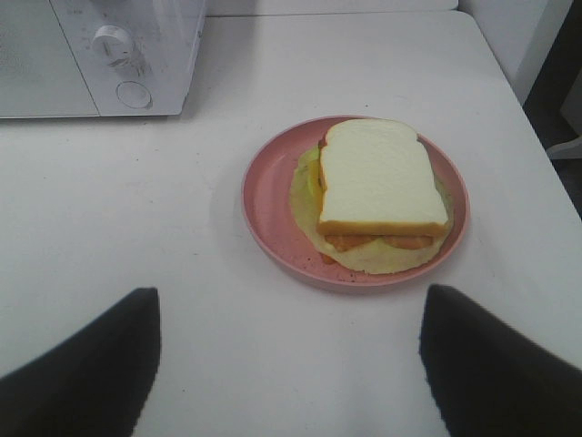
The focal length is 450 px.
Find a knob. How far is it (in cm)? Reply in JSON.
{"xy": [112, 43], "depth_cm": 43.1}
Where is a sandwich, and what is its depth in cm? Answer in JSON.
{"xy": [370, 205], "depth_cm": 38.5}
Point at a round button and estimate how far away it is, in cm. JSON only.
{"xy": [134, 95], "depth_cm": 49.7}
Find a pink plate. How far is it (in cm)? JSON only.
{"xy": [274, 228], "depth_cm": 43.2}
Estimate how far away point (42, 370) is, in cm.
7.7
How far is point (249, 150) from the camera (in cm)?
50.8
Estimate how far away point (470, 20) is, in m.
0.679
